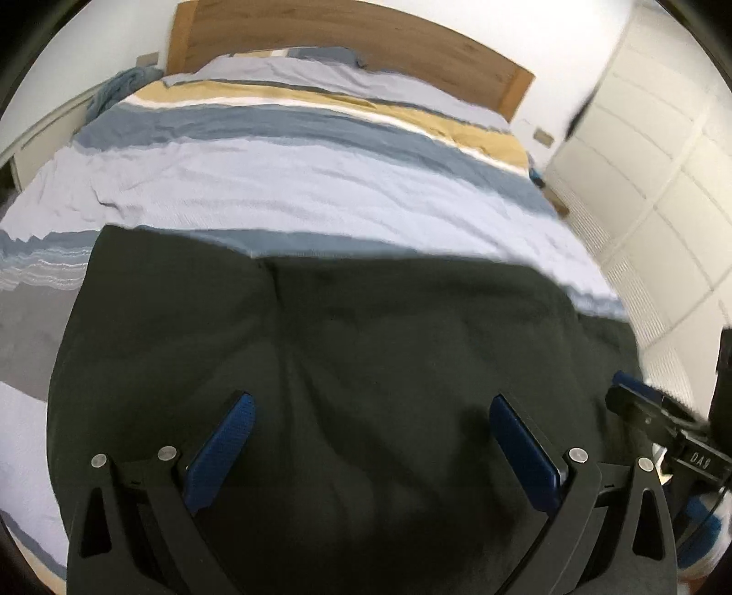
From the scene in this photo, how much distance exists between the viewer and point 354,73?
775 millimetres

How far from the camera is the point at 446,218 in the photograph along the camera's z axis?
1.392ft

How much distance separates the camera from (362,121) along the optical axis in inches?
25.76

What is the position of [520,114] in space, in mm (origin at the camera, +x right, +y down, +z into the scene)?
(801, -1075, 1102)

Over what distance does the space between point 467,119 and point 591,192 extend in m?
0.87

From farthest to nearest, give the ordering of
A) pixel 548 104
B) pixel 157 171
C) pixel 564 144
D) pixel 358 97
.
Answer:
pixel 564 144 → pixel 548 104 → pixel 358 97 → pixel 157 171

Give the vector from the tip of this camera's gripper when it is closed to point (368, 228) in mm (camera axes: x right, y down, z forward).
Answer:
(-6, -140, 214)

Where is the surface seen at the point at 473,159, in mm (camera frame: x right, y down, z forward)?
(312, -474, 750)

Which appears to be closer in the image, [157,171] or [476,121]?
[157,171]

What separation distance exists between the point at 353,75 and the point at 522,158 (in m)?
0.74

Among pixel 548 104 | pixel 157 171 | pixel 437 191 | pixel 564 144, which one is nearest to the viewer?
pixel 157 171

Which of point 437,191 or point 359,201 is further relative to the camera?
point 437,191

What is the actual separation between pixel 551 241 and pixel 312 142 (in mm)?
567

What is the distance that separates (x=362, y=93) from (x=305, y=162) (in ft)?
2.11

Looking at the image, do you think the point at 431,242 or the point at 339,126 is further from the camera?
the point at 339,126

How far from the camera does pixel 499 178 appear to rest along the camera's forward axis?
71.4 centimetres

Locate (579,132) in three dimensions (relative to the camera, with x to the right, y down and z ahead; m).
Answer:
(1.235, -1.073, 1.088)

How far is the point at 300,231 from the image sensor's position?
1.003 ft

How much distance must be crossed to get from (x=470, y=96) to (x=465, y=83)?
0.08 m

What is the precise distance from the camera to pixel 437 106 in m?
0.84

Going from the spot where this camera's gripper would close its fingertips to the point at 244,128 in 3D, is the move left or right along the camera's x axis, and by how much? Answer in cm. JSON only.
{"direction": "left", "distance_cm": 26.8}

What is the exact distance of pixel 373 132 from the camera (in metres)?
0.61

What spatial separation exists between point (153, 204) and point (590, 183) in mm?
1803

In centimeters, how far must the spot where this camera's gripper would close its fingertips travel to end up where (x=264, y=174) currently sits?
36.8

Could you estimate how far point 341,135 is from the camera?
534mm

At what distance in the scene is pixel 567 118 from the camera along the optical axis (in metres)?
1.07
